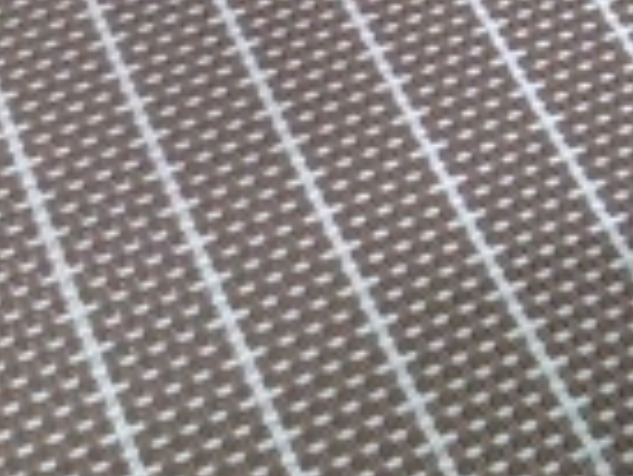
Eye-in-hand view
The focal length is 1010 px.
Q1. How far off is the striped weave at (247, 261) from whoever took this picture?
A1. 3.8 inches.

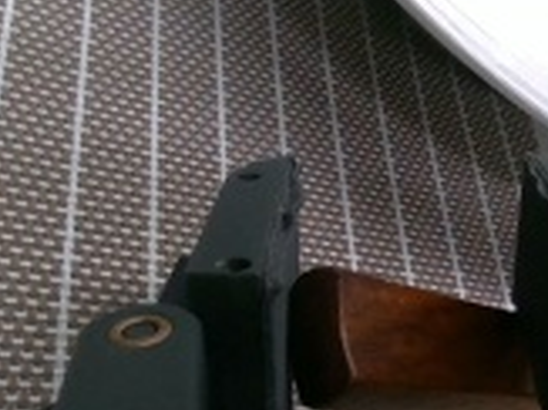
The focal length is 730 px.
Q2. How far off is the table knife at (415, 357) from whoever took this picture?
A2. 3.6 inches.

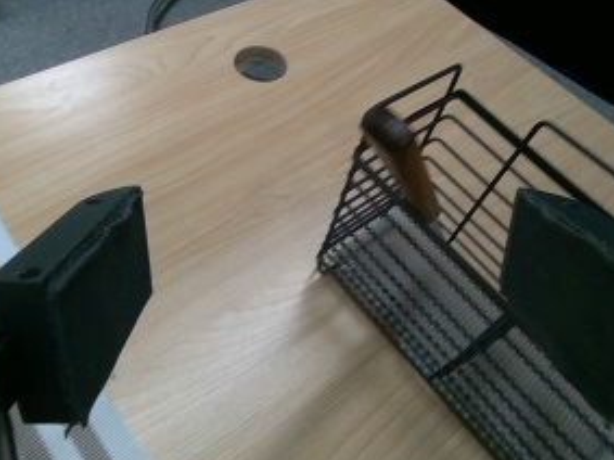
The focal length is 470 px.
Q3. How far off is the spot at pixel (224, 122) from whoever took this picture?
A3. 15.3 inches.

